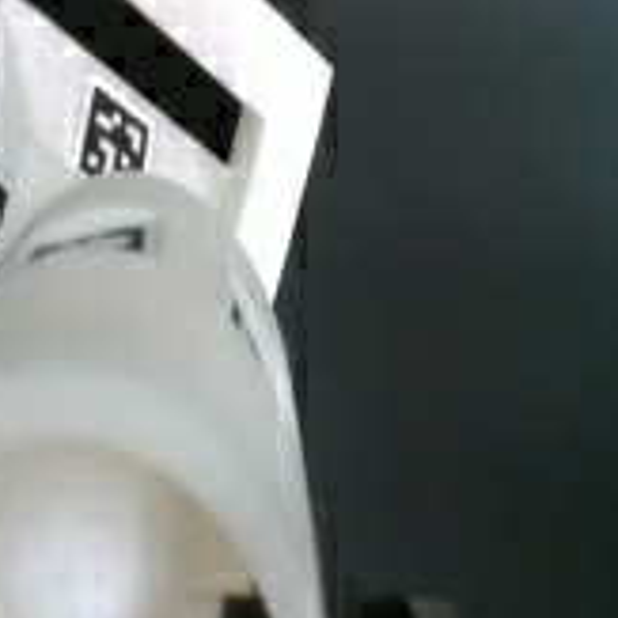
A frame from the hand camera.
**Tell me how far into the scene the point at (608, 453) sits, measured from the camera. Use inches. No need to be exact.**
14 in

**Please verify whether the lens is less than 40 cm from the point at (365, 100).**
yep

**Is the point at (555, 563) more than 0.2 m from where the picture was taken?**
yep

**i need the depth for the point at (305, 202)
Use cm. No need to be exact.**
25 cm

